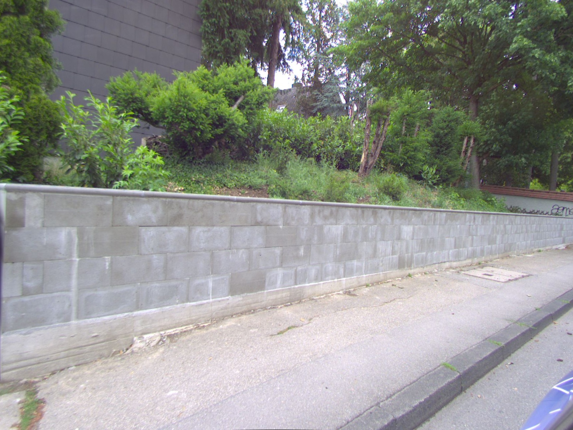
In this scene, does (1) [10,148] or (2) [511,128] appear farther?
(2) [511,128]

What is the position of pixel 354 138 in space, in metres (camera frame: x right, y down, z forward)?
(2.08, -2.28, 10.94)

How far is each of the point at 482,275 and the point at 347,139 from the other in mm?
5744

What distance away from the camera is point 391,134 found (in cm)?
1176

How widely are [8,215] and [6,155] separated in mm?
2017

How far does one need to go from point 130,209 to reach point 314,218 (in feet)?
7.78

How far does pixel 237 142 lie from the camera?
7.92 meters

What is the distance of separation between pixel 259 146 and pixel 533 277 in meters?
6.43

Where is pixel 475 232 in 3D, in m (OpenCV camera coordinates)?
(4.40, 0.39, 8.39)

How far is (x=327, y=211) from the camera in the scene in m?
4.91

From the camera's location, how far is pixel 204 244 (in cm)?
366

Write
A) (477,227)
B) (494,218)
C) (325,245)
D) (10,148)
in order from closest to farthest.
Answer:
1. (10,148)
2. (325,245)
3. (477,227)
4. (494,218)

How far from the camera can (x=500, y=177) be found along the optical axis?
82.7 feet

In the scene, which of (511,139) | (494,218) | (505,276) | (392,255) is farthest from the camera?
(511,139)

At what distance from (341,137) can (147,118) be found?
6.58 metres

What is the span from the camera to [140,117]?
5924 millimetres

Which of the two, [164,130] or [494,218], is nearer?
[164,130]

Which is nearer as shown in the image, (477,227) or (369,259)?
(369,259)

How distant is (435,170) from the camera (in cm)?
1223

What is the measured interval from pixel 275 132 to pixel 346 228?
456 cm

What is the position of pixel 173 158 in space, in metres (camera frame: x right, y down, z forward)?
(-2.28, -1.10, 7.10)

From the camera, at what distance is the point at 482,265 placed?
8.11m

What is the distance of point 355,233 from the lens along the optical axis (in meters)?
5.34
